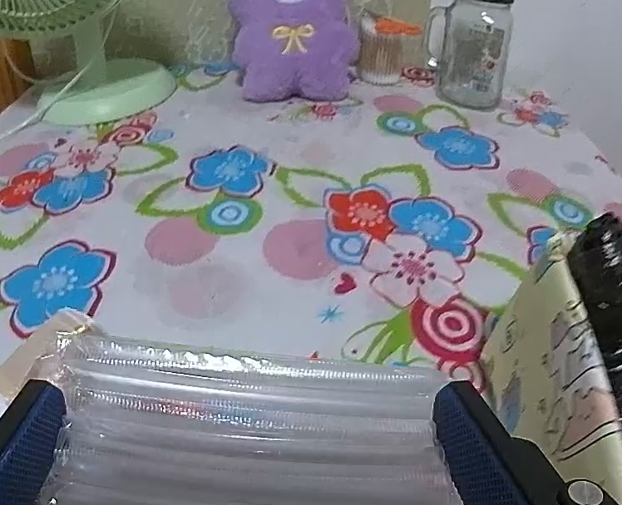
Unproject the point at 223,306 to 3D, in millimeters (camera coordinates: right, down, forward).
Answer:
(-53, 33, 306)

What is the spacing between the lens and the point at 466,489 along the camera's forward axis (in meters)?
0.094

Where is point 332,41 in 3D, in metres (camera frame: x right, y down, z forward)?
(0.027, -0.228, 0.522)

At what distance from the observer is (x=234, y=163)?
437 millimetres

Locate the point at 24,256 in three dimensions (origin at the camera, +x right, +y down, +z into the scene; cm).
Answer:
(-20.9, 0.3, 33.4)

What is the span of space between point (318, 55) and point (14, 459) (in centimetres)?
51.0

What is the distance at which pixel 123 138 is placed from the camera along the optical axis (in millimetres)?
476

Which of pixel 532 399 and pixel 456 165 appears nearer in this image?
pixel 532 399

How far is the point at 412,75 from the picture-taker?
628 mm

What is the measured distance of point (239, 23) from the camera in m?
0.539

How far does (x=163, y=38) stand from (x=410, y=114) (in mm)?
350

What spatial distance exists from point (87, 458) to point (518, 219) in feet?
1.197

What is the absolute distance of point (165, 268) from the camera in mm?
331

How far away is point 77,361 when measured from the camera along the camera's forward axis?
4.50 inches

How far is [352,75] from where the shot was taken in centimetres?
61.8

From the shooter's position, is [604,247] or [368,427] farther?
[604,247]

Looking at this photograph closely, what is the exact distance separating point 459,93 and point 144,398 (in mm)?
527

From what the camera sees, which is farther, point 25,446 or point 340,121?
point 340,121

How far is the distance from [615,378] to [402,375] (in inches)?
4.96

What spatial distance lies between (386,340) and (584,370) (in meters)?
0.145

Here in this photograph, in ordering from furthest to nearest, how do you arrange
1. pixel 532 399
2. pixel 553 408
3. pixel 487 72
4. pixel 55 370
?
pixel 487 72 → pixel 532 399 → pixel 553 408 → pixel 55 370

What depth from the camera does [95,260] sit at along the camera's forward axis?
0.334 m

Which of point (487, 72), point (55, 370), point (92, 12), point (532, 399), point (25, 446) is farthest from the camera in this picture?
point (487, 72)
